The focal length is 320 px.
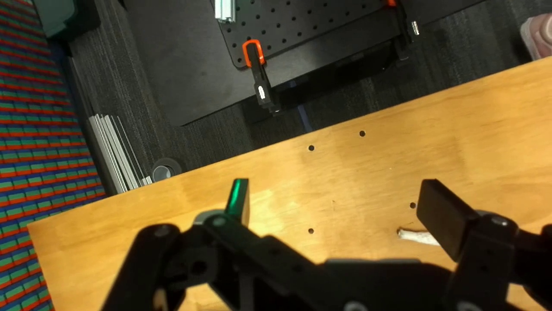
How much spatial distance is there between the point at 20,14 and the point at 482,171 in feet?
5.251

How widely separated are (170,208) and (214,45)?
0.941 feet

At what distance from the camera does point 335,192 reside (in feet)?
1.632

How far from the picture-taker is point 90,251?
1.936ft

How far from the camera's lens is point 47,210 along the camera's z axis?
3.284ft

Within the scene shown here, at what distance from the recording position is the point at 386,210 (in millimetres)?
486

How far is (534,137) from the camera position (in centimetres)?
44.5

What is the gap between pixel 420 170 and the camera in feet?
1.550

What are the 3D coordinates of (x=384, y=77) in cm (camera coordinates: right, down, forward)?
(41.2, -30.3, 121.1)

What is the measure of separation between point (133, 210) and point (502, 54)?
52.19 inches

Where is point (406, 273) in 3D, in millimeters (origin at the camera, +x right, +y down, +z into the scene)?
(37, 33, 91)

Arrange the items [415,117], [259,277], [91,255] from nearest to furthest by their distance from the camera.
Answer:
[259,277] → [415,117] → [91,255]

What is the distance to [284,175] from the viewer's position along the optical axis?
51.0 centimetres

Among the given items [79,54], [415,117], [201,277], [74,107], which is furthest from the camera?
[79,54]

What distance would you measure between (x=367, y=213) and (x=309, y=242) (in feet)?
0.338

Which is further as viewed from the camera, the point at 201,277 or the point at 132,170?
the point at 132,170

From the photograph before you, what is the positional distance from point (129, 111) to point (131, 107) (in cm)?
1.9

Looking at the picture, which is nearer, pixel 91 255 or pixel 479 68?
pixel 91 255

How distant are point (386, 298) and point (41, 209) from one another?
1186 mm

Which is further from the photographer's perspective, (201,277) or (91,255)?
(91,255)

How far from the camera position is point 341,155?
0.493 metres

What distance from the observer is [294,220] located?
20.13 inches

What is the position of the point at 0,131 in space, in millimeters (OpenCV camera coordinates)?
(-832, -77, 953)
